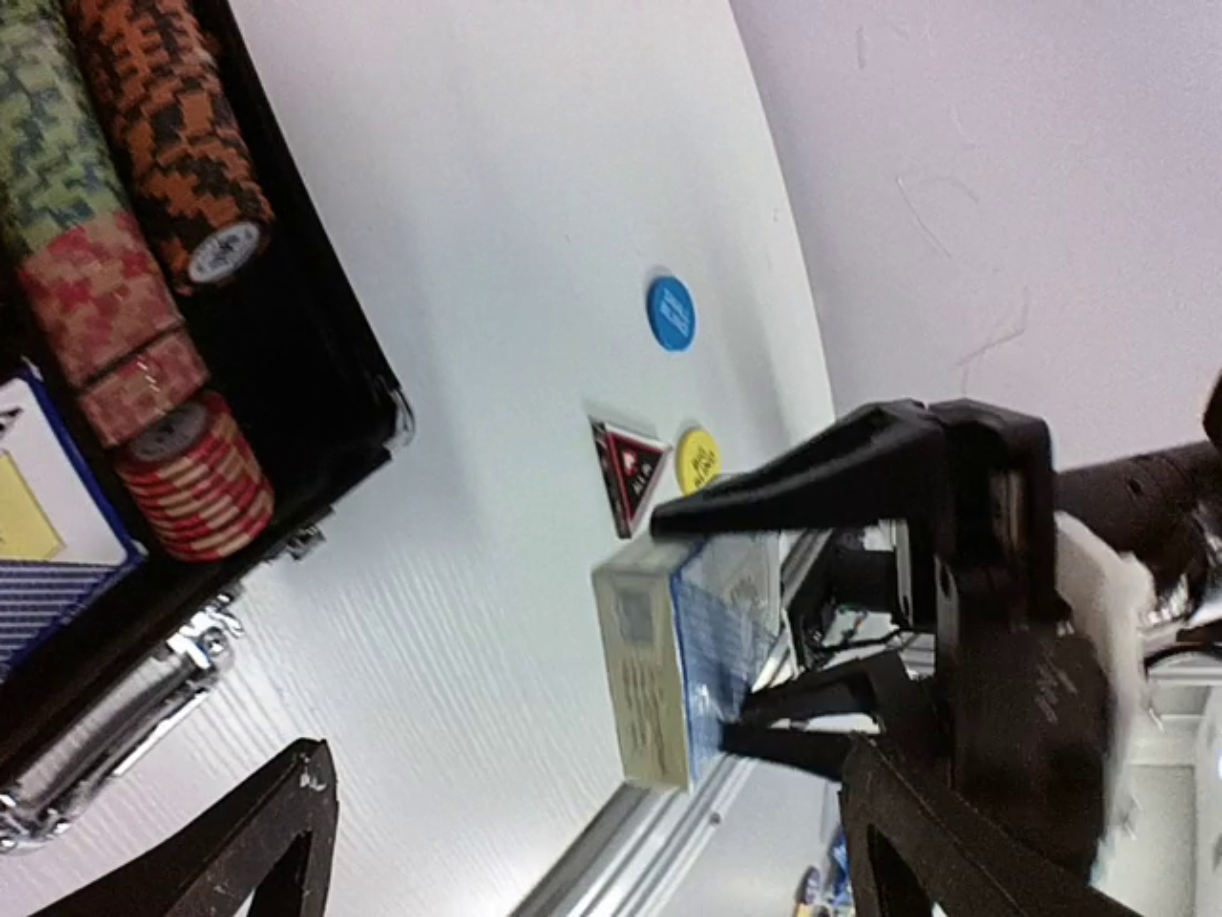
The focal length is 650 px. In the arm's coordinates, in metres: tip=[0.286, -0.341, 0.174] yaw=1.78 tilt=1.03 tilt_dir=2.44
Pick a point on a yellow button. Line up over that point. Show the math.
Yellow button: pixel (697, 459)
Spot straight below the gripper: (212, 632)
Gap right in the picture ≈ 0.311 m
Gap up in the picture ≈ 0.084 m
Picture right, in the arm's axes = (cos(yaw), sin(yaw)) = (cos(1.78), sin(1.78)) = (-0.208, 0.978)
Picture up, in the arm's axes = (-sin(yaw), cos(yaw)) = (-0.978, -0.208)
Move = gap right × picture right + gap up × picture up = 0.311 × (-0.208, 0.978) + 0.084 × (-0.978, -0.208) = (-0.147, 0.287) m
Goal = tip + move = (0.286, -0.341) + (-0.147, 0.287) = (0.139, -0.054) m
Length of the move = √((-0.147)² + 0.287²) = 0.322 m
Lined up already (within 0.02 m)? 0.322 ≥ 0.02, so no
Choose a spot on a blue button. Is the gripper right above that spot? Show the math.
Blue button: pixel (673, 314)
Spot straight below the gripper: (212, 632)
Gap right in the picture ≈ 0.276 m
Gap up in the picture ≈ 0.177 m
Picture right, in the arm's axes = (cos(yaw), sin(yaw)) = (cos(1.78), sin(1.78)) = (-0.208, 0.978)
Picture up, in the arm's axes = (-sin(yaw), cos(yaw)) = (-0.978, -0.208)
Move = gap right × picture right + gap up × picture up = 0.276 × (-0.208, 0.978) + 0.177 × (-0.978, -0.208) = (-0.231, 0.233) m
Goal = tip + move = (0.286, -0.341) + (-0.231, 0.233) = (0.055, -0.108) m
Length of the move = √((-0.231)² + 0.233²) = 0.328 m
Lined up (within 0.02 m)? 0.328 ≥ 0.02, so no
